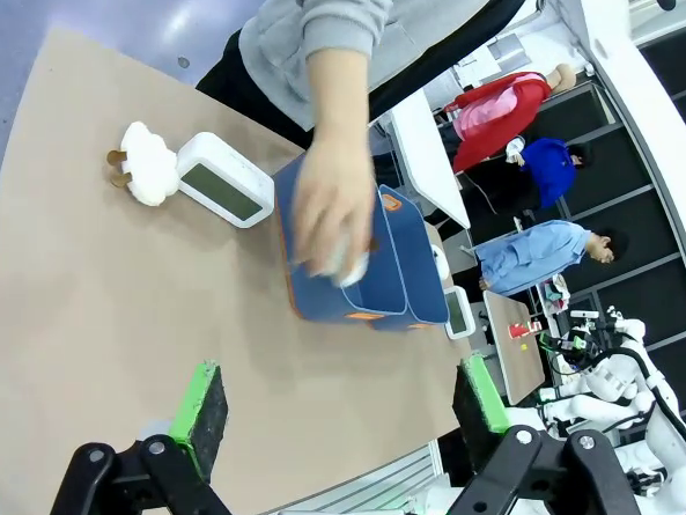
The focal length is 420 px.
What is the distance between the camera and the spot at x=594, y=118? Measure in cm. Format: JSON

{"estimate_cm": 350.5}

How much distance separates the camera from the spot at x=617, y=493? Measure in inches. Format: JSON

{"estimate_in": 2.8}

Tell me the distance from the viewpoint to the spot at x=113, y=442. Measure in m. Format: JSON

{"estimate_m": 0.321}

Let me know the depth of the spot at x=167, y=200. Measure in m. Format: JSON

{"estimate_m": 0.478}

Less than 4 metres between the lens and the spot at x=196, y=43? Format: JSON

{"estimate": true}

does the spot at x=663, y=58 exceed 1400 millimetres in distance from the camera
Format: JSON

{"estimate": true}

